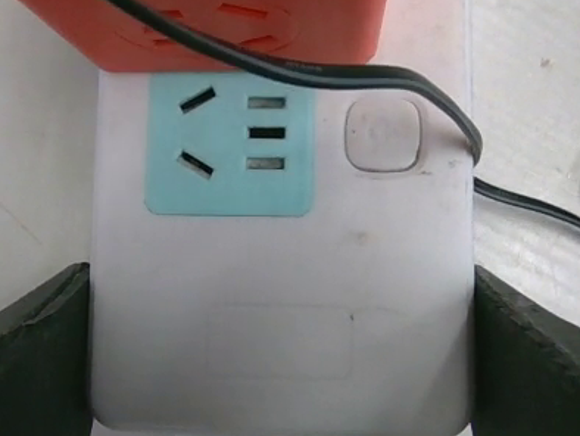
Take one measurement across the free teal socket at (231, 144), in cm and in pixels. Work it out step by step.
True size ~ 3.2 cm
Endpoints: (146, 143), (314, 145)
Size in the image = sqrt((314 - 146)**2 + (145 - 143)**2) = 168 px
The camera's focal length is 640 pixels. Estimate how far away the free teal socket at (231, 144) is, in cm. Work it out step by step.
Distance from the camera = focal length * true size / size in the image = 640 * 3.2 / 168 = 12.2 cm
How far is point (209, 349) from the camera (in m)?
0.121
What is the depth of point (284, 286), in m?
0.120
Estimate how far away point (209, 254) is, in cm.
12.1
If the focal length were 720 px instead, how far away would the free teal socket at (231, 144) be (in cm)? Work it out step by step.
Distance from the camera = focal length * true size / size in the image = 720 * 3.2 / 168 = 13.7 cm
